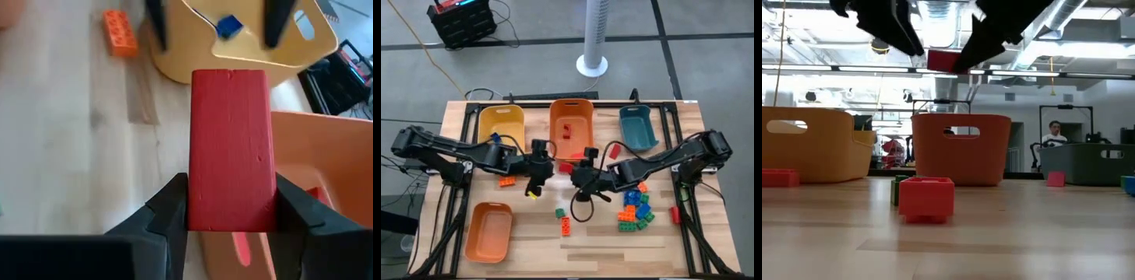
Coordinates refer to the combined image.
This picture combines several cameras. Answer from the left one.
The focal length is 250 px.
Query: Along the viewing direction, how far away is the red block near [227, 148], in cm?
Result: 8.9cm
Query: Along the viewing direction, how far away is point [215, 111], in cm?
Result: 9.3cm
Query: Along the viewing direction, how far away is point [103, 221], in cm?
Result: 24.2cm
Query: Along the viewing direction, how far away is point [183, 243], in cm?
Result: 8.5cm
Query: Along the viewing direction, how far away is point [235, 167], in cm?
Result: 8.7cm
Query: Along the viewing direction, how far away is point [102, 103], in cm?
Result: 29.8cm
